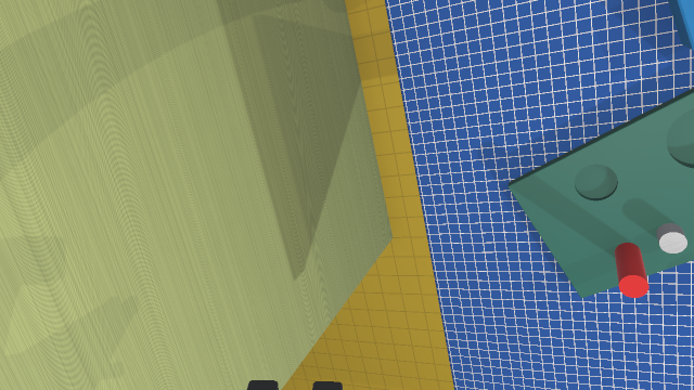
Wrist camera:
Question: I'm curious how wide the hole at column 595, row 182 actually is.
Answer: 32 millimeters.

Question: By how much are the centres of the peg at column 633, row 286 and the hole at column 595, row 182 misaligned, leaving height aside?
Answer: 68 millimeters.

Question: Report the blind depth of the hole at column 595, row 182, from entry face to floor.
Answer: 5 millimeters.

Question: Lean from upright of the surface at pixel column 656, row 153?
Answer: 90°.

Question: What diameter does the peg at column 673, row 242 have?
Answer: 18 millimeters.

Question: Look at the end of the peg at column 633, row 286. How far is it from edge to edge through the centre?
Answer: 19 millimeters.

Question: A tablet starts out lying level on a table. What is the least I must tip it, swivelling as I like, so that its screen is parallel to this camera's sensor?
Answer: 32°.

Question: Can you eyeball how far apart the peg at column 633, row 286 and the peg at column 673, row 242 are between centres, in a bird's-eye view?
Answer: 35 millimeters.

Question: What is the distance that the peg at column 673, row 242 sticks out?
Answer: 17 millimeters.

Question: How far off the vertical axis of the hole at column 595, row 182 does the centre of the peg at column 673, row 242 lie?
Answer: 69 millimeters.

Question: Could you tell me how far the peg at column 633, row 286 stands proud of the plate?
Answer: 55 millimeters.

